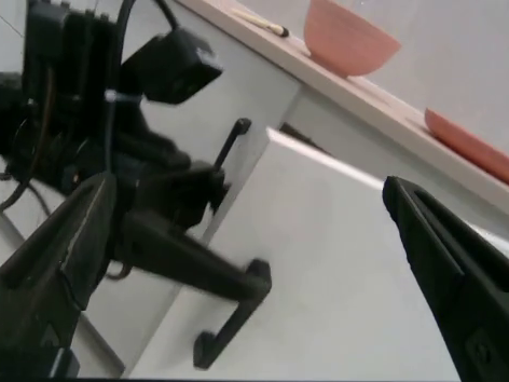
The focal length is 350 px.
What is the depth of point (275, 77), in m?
0.415
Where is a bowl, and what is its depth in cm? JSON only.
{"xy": [351, 46], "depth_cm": 44.5}
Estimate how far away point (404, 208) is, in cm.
10.9
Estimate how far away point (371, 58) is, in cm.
45.2
